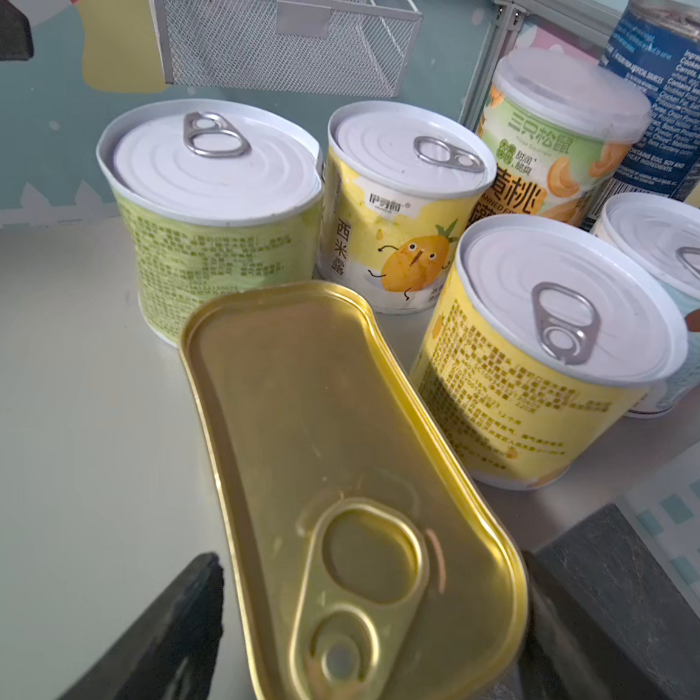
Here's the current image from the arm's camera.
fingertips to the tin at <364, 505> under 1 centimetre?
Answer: no
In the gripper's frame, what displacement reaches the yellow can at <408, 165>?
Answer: right 2.1 centimetres, up 7.5 centimetres, forward 12.1 centimetres
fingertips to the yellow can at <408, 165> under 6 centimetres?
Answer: no
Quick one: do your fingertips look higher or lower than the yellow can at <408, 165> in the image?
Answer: lower
